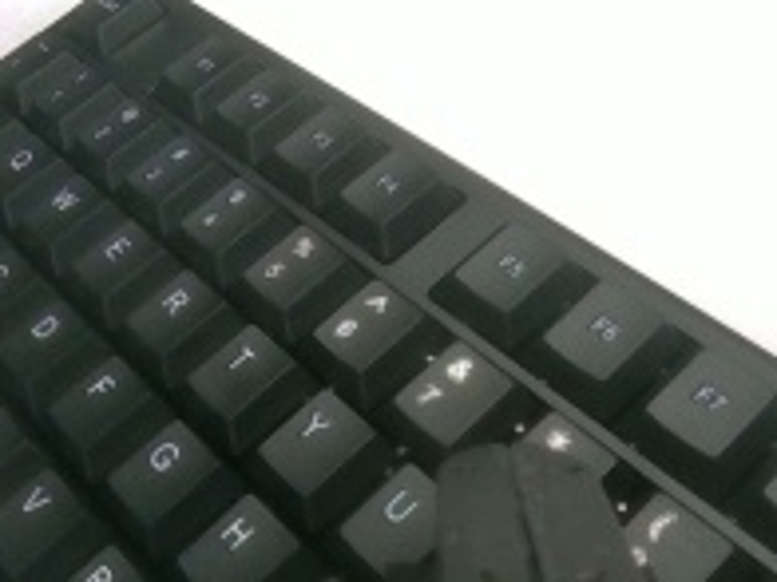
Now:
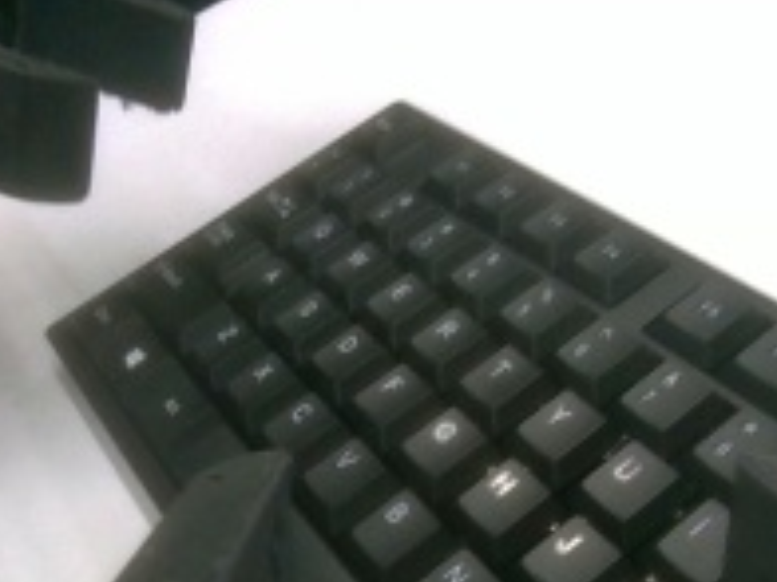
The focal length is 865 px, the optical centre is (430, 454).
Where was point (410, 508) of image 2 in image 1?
[114, 574]
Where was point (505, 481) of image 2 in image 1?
[241, 528]
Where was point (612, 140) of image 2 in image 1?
[413, 18]
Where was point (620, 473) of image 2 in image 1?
[391, 512]
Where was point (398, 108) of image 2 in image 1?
out of view
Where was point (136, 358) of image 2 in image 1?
out of view
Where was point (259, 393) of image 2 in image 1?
out of view
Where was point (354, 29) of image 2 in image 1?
out of view
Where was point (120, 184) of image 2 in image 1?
out of view
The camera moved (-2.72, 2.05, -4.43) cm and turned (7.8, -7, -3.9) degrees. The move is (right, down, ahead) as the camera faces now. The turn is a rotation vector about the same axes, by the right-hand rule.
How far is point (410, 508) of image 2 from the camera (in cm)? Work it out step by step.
Match in image 1: (114, 574)
Lens distortion: small
Without the rotation = (114, 574) rotated by (-7.8, 7, 3.9) degrees = (211, 672)
Disparity in x = 211 - 410 = -199 px
Pixels from centre = 211 - 430 = -219 px
Depth = (focal length × move right - pixels from centre × move ahead) / disparity = (865 × (-2.72) - (-219) × (-4.43)) / (-199) = (-2352.8 - 970.17) / (-199) = -3322.97 / (-199) = 16.7 cm
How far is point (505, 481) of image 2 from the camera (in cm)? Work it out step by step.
Match in image 1: (241, 528)
Lens distortion: small
Without the rotation = (241, 528) rotated by (-7.8, 7, 3.9) degrees = (338, 637)
Disparity in x = 338 - 505 = -167 px
Pixels from centre = 338 - 430 = -92 px
Depth = (focal length × move right - pixels from centre × move ahead) / disparity = (865 × (-2.72) - (-92) × (-4.43)) / (-167) = (-2352.8 - 407.56) / (-167) = -2760.36 / (-167) = 16.5 cm
